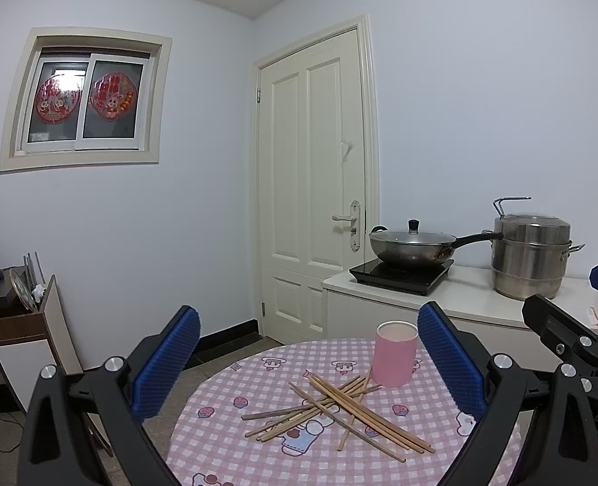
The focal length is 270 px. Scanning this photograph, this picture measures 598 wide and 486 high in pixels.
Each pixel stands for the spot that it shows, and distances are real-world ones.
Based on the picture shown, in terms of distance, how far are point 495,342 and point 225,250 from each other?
1636 millimetres

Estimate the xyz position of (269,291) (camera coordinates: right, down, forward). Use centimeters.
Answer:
(-20.5, 34.0, 189.3)

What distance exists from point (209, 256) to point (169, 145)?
75.5cm

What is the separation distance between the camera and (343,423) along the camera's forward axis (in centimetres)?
35.1

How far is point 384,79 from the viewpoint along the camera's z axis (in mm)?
1091

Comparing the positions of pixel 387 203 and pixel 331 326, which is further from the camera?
pixel 387 203

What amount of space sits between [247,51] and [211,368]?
2266 millimetres

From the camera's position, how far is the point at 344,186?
4.442 ft

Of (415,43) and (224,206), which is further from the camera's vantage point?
(224,206)

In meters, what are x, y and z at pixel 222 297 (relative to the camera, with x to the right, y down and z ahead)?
(-0.534, 0.379, 1.824)

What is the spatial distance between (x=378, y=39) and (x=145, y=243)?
1690 mm

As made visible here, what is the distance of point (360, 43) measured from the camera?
1.119 meters

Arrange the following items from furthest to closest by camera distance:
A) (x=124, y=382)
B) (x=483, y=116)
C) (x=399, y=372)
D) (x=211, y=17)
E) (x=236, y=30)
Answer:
(x=236, y=30) > (x=211, y=17) > (x=483, y=116) > (x=399, y=372) > (x=124, y=382)

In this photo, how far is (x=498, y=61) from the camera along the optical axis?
69.9cm

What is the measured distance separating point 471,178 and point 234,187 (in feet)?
4.750

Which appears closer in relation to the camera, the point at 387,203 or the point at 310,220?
the point at 387,203

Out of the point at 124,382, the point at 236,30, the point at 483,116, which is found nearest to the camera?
the point at 124,382

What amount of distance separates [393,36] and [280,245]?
139.5 cm

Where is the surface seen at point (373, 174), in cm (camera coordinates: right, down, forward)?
(34.8, -32.1, 122.4)

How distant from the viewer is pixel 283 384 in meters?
0.472

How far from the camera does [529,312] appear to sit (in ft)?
0.328

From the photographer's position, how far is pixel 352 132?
4.155 feet

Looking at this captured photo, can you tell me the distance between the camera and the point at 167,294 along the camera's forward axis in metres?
1.530
